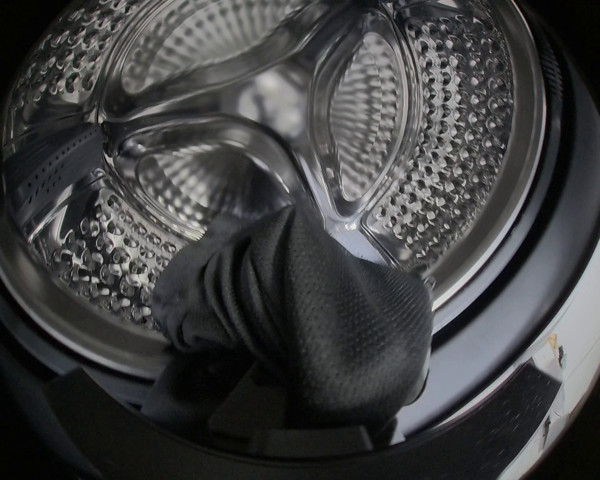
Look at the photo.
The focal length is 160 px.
**Question:** Which object, the spot at (346, 156) or the spot at (306, 118), has more distance to the camera? Answer in a sentence.
**Answer:** Measured from the camera, the farther of the spot at (346, 156) and the spot at (306, 118) is the spot at (346, 156).

**Question:** If I'm looking through this camera, how far away is the spot at (342, 100)? No need to be exact. Answer in a sentence.
**Answer:** The spot at (342, 100) appears at a camera distance of 0.18 metres.

**Question:** Need depth of the spot at (347, 104) from the camera. No need to be exact. Answer in a sentence.
**Answer:** The scene depth at the spot at (347, 104) is 0.19 metres.

**Question:** Any idea how far the spot at (342, 100) is from the spot at (306, 118)? No need to be exact. Reply in plain English.
**Answer:** Straight-line distance, the spot at (342, 100) to the spot at (306, 118): 0.06 metres.

**Question:** Tell me the distance from the viewpoint to the spot at (330, 116). No need to be exact. Answer in a sentence.
**Answer:** The spot at (330, 116) sits 0.19 metres from the camera.

**Question:** Who is nearer to the camera, the spot at (277, 187) or the spot at (237, 148)? Answer in a sentence.
**Answer:** Checking the spot at (277, 187) against the spot at (237, 148), the one with less depth is the spot at (237, 148).

**Question:** Distance of the spot at (346, 156) relative to the spot at (277, 187)? No need to be exact. Answer in a sentence.
**Answer:** Between the spot at (277, 187) and the spot at (346, 156), the distance is 0.12 metres.

